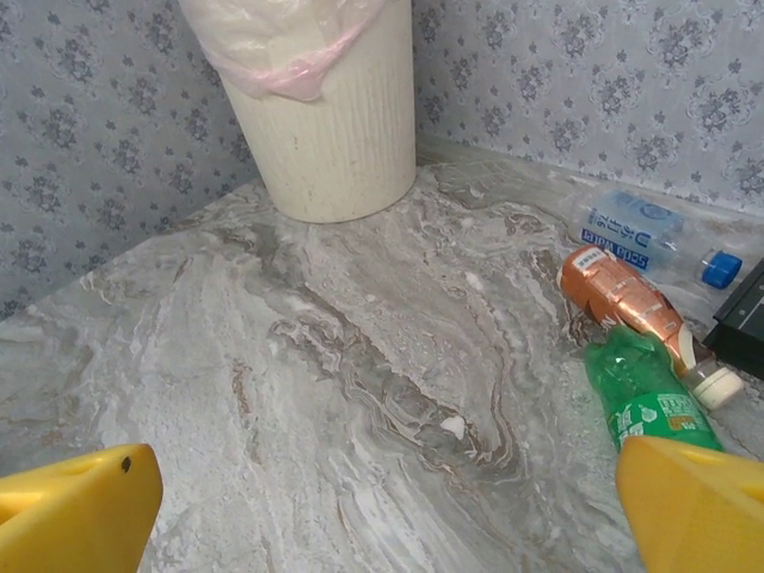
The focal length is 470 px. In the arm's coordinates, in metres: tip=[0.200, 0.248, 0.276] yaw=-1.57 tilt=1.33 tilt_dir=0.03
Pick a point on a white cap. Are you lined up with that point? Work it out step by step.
White cap: at (718, 388)
Going straight down, the gripper lands: below the picture
Gap right in the picture: about 0.217 m
Gap up in the picture: about 0.166 m
Picture right, in the arm's axes = (cos(yaw), sin(yaw)) = (cos(-1.57), sin(-1.57)) = (0.001, -1.000)
Picture up, in the arm's axes = (-sin(yaw), cos(yaw)) = (1.000, 0.001)
Move = gap right * picture right + gap up * picture up = 0.217 * (0.001, -1.000) + 0.166 * (1.000, 0.001) = (0.166, -0.217) m
Target = tip + move = (0.200, 0.248) + (0.166, -0.217) = (0.366, 0.031) m
Length of the move = sqrt(0.166^2 + (-0.217)^2) = 0.273 m
Lined up (within 0.02 m)? 0.273 >= 0.02, so no
